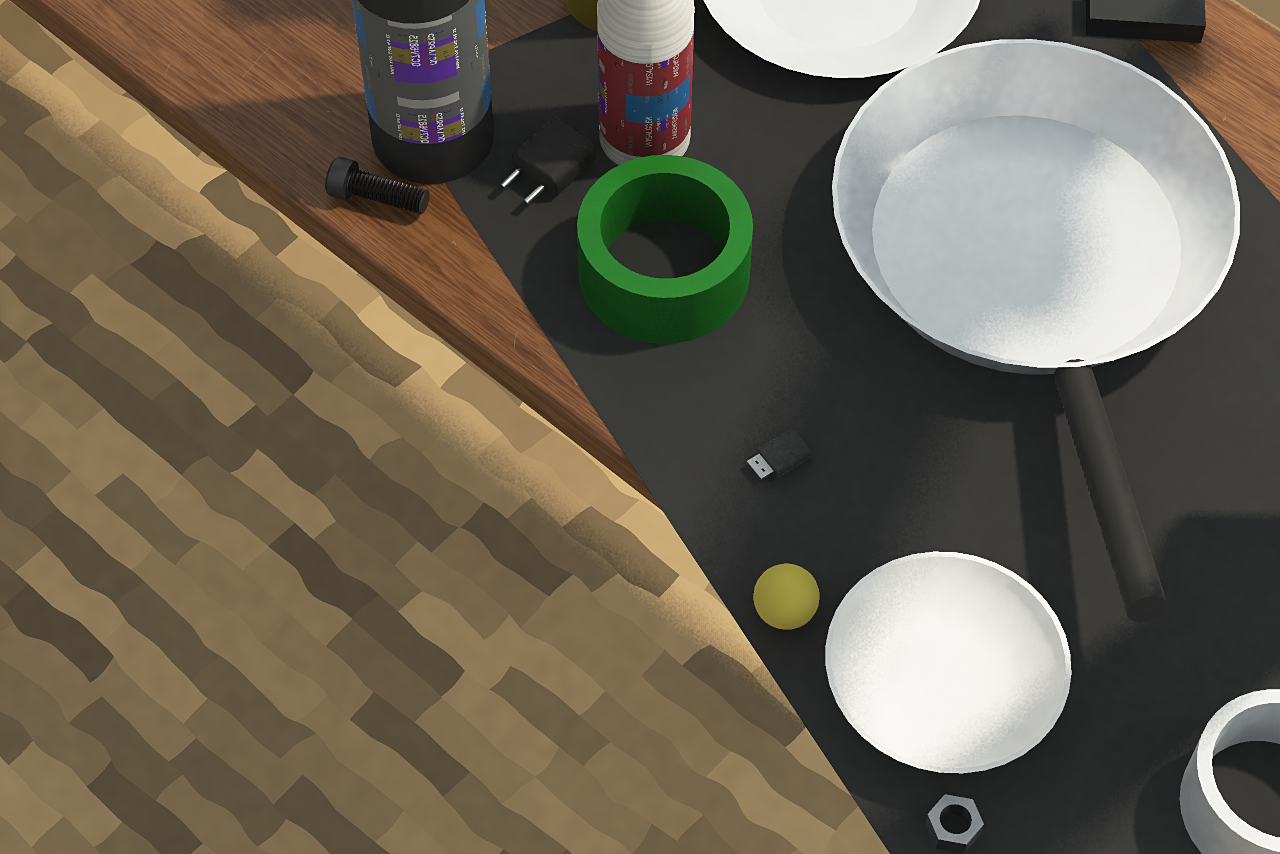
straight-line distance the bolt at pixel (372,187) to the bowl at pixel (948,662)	0.45 meters.
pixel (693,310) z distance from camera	1.46 meters.
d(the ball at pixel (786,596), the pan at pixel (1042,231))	0.31 meters.
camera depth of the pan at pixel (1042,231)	1.53 meters.
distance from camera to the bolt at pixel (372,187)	1.53 meters.
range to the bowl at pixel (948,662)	1.38 meters.
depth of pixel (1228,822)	1.28 meters.
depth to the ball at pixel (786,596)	1.36 meters.
